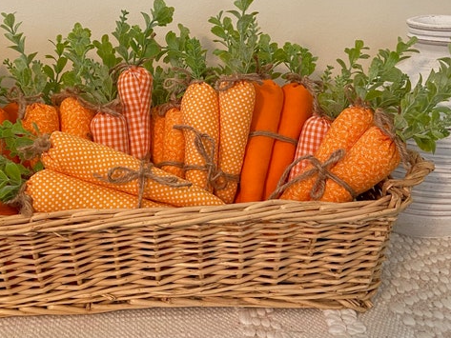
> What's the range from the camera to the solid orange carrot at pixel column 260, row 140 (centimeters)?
85.8 centimeters
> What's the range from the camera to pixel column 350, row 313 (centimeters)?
80.6 centimeters
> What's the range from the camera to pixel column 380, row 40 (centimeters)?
102.5 centimeters
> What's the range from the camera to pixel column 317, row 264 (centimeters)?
78.6 centimeters
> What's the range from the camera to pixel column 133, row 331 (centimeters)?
78.9 centimeters
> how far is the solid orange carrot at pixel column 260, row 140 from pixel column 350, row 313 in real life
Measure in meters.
0.196 meters
